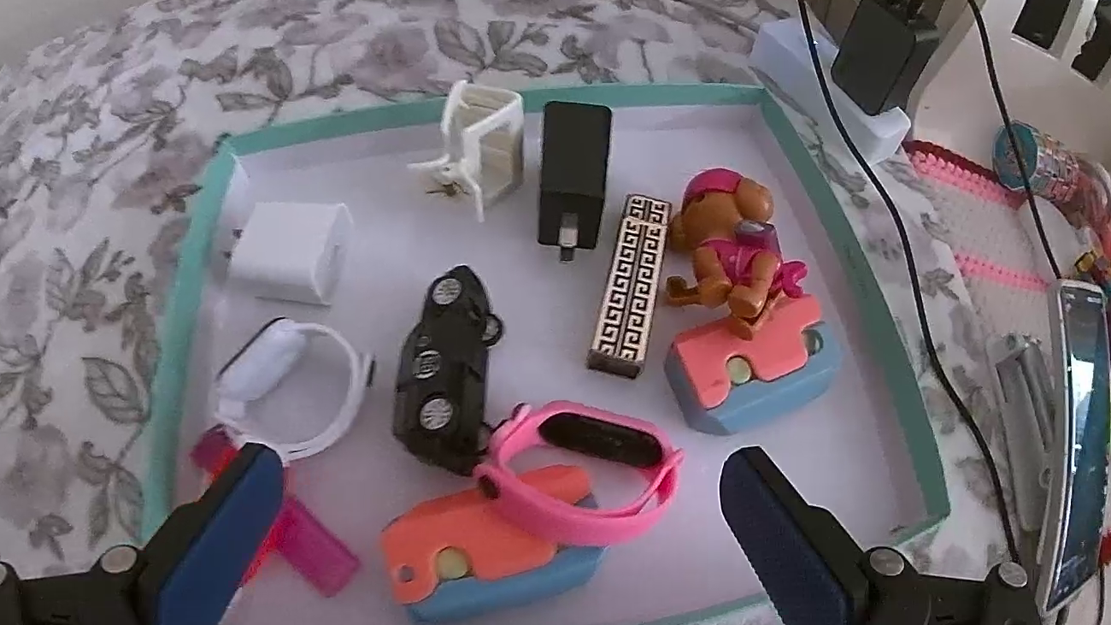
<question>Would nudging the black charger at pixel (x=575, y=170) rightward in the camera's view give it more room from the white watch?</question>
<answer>yes</answer>
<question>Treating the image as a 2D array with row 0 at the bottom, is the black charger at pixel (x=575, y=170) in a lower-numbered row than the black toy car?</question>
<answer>no</answer>
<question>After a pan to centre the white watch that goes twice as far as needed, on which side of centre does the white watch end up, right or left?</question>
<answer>right</answer>
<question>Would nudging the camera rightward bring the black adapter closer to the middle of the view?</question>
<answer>yes</answer>
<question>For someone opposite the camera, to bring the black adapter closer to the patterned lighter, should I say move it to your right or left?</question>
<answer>right</answer>
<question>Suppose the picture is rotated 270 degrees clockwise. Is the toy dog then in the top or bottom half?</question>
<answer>top</answer>
